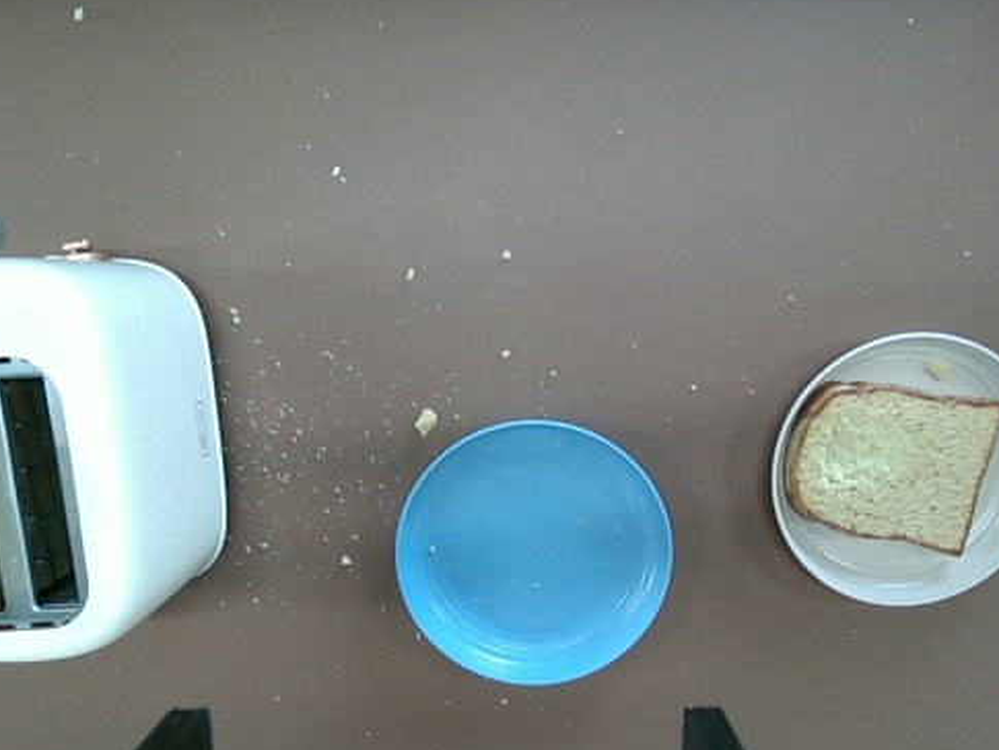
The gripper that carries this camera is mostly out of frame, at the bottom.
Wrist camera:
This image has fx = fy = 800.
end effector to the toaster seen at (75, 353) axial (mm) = 254
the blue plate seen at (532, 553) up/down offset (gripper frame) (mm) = 70 down
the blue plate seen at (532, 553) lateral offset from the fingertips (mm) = 33 right
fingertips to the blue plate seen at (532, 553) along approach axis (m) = 0.42
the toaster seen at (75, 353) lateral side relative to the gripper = left
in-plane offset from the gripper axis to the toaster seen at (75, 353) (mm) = 211 left, then 76 up
